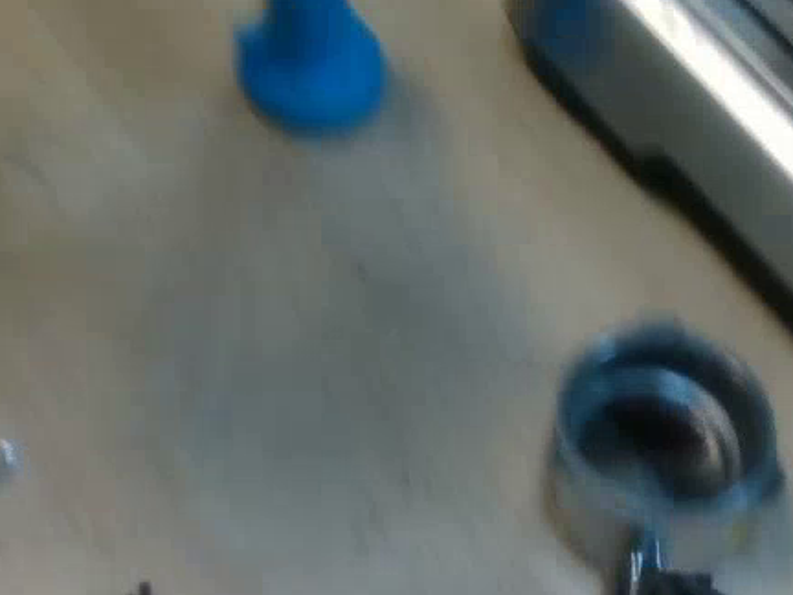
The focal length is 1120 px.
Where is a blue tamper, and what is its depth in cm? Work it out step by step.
Location: (312, 63)
Endpoints: (237, 57), (384, 57)
Size in pixels = 384 - 237 = 147 px
Actual size ≈ 5.0 cm
Depth = focal length × actual size / size in pixels = 1120 × 5.0 / 147 = 38.1 cm
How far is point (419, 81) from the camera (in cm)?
40.4
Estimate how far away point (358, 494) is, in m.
0.334
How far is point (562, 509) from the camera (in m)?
0.319
